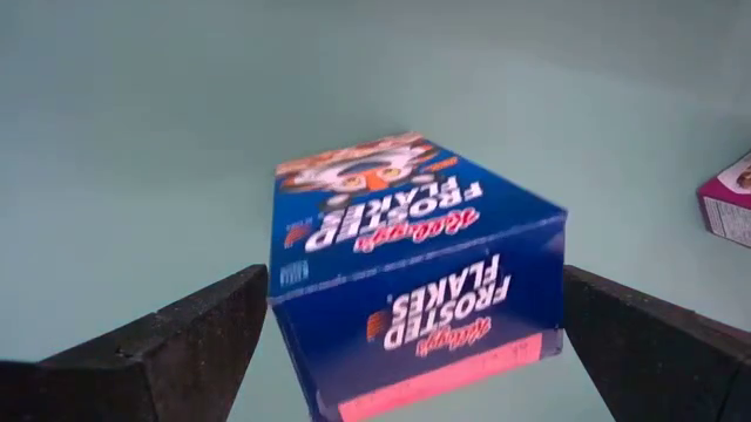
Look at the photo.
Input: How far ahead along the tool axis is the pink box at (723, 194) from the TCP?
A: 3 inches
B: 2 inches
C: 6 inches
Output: C: 6 inches
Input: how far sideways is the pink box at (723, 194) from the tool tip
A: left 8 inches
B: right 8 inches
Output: B: right 8 inches
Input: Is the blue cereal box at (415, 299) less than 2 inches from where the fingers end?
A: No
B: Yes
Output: B: Yes
